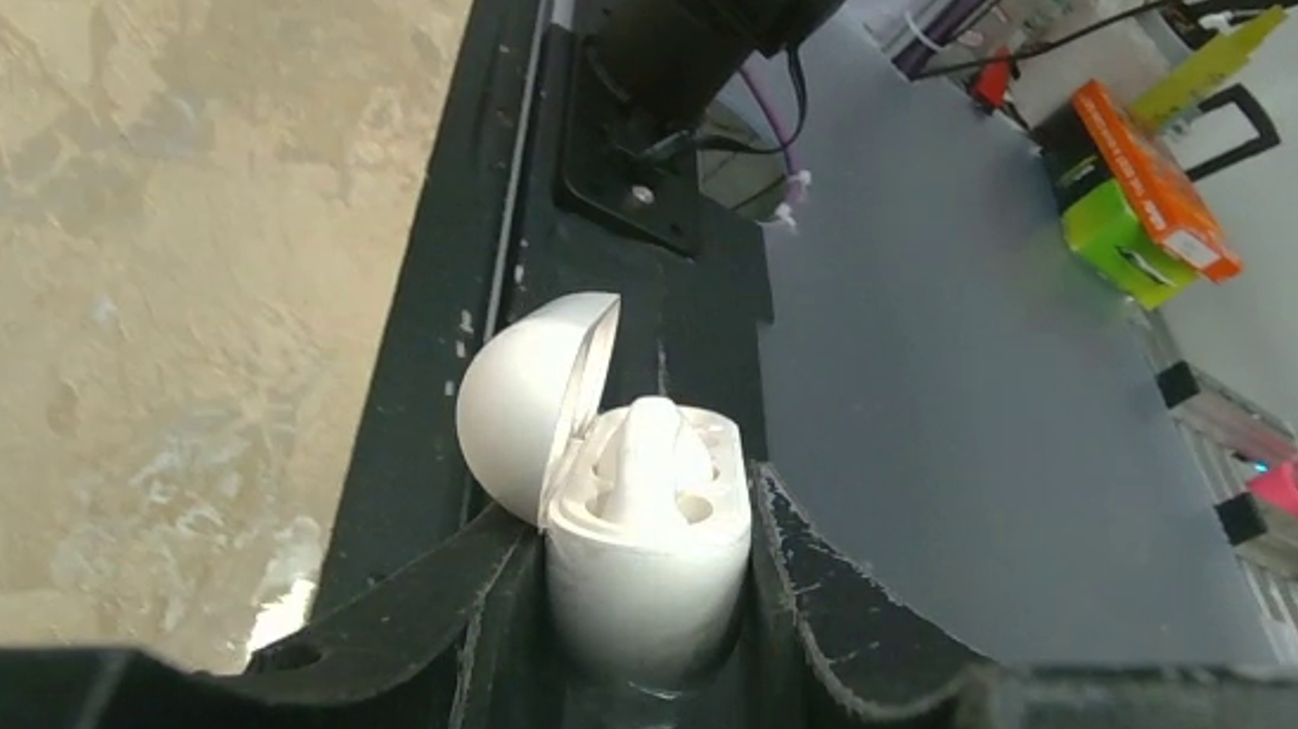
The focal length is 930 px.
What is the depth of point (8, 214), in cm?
23.6
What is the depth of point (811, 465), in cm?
37.4
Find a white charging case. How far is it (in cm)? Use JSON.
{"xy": [640, 569], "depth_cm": 9.8}
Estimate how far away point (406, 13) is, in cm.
39.1
